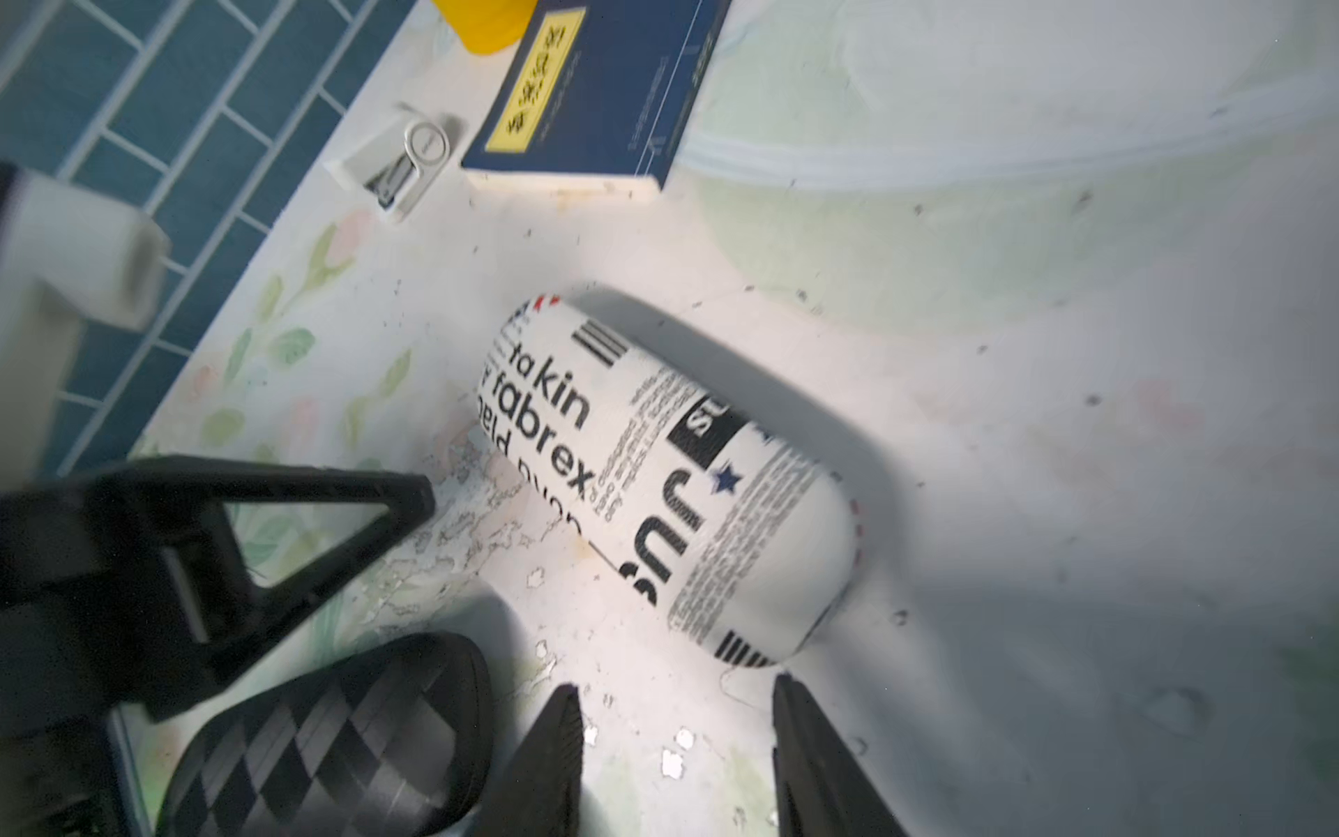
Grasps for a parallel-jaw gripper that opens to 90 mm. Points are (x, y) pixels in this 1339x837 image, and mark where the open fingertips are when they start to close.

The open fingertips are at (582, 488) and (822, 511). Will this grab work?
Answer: No

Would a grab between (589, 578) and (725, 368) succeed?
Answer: Yes

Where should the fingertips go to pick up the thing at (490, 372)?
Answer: [[584, 563], [712, 366]]

